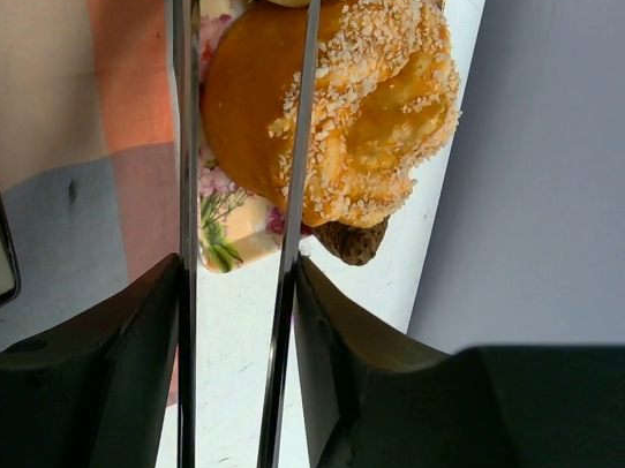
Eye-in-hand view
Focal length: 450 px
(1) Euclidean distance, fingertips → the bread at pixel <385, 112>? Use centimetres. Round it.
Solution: About 14 centimetres straight-line.
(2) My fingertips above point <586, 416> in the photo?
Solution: Yes.
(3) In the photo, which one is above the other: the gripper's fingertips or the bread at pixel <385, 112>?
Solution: In the photo, the bread at pixel <385, 112> is above the gripper's fingertips.
